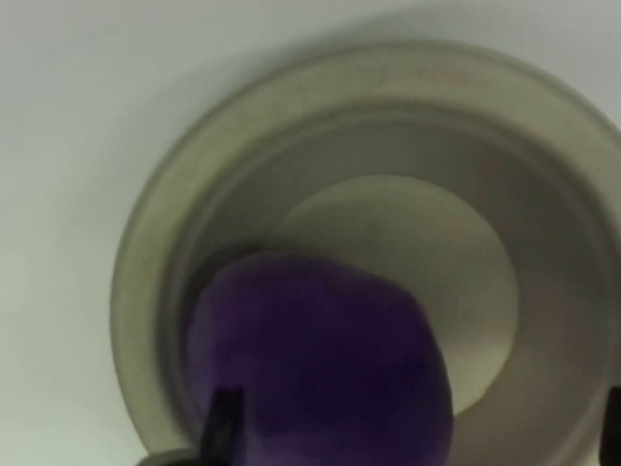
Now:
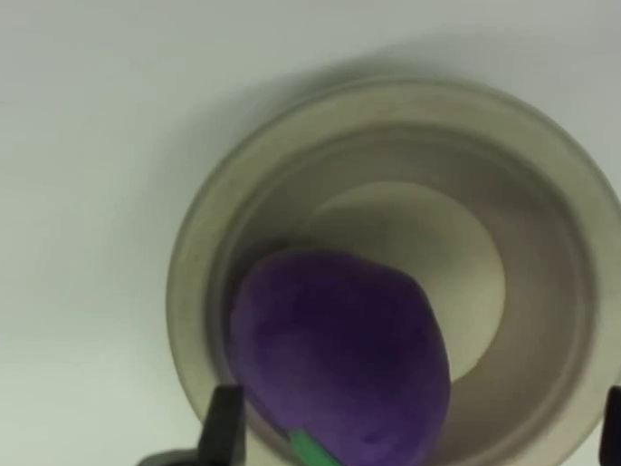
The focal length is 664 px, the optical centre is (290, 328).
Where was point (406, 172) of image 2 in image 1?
[402, 163]
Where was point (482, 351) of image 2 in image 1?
[491, 380]
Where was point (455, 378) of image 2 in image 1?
[459, 411]
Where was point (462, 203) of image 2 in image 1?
[469, 201]
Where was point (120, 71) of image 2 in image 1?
[62, 39]
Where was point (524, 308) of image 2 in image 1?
[543, 328]
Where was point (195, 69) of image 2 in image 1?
[151, 38]
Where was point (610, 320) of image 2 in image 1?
out of view
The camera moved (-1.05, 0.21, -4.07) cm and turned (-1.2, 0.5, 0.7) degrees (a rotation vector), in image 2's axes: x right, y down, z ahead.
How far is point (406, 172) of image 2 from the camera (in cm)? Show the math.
Match in image 1: (402, 163)
Lens distortion: small
With the camera's turn undone = (402, 163) rotated by (1.2, -0.5, -0.7) degrees = (395, 147)
Disparity in y = 147 - 172 = -25 px
Pixels from centre = 147 - 328 = -181 px
Depth = (focal length · move down - pixels from centre · move ahead) / disparity = (664 · 0.21 - (-181) · (-4.07)) / (-25) = (139.44 - 736.67) / (-25) = -597.23 / (-25) = 23.9 cm
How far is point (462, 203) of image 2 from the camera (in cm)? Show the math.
Match in image 1: (469, 201)
Lens distortion: small
With the camera's turn undone = (469, 201) rotated by (1.2, -0.5, -0.7) degrees = (462, 185)
Disparity in y = 185 - 203 = -18 px
Pixels from centre = 185 - 328 = -143 px
Depth = (focal length · move down - pixels from centre · move ahead) / disparity = (664 · 0.21 - (-143) · (-4.07)) / (-18) = (139.44 - 582.01) / (-18) = -442.57 / (-18) = 24.6 cm
